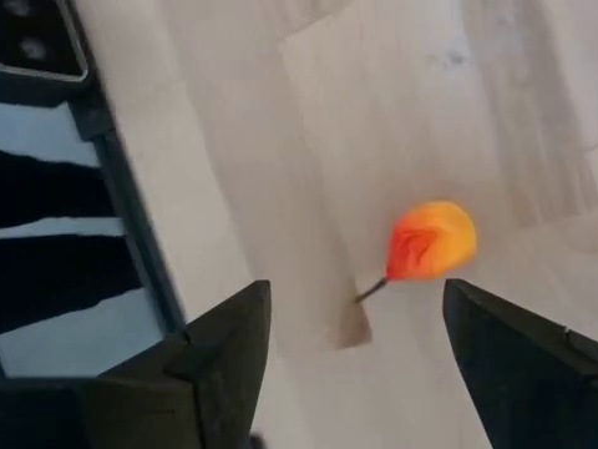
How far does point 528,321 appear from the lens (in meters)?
0.075

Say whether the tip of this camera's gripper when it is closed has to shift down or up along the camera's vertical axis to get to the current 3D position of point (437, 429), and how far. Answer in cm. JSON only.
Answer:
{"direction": "down", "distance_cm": 6.9}

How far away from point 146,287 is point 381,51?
164 mm

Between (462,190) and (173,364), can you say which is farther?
(462,190)

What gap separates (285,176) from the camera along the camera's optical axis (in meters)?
0.176

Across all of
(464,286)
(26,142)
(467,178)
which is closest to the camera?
(464,286)

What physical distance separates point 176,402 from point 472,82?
0.461ft

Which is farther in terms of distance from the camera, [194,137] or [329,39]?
[194,137]

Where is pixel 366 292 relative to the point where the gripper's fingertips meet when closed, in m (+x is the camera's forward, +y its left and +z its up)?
(0.063, -0.014, -0.010)

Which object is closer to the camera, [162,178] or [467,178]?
[467,178]

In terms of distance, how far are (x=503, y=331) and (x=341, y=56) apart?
0.122 m

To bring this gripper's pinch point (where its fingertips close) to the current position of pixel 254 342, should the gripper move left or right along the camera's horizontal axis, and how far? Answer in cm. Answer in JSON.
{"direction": "left", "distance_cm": 2.5}

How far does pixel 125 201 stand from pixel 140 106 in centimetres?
4.9

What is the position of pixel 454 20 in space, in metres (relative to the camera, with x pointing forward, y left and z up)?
(0.142, -0.056, 0.073)

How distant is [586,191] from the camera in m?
0.135

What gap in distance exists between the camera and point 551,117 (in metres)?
0.136

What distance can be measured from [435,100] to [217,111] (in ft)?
0.308

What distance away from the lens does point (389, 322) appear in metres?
0.170

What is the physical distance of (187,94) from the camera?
18.6cm

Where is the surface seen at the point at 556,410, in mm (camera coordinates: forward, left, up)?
(61, -40, -29)

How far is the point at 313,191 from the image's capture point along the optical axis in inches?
6.78

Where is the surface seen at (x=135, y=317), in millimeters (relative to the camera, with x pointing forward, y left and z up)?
(1122, 449, -255)

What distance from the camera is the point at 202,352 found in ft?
0.217

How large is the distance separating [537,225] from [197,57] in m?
0.156

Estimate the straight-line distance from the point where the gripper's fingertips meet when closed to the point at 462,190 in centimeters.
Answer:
7.1

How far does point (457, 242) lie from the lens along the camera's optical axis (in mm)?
132

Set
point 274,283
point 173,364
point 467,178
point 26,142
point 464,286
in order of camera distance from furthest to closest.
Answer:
point 26,142
point 274,283
point 467,178
point 464,286
point 173,364
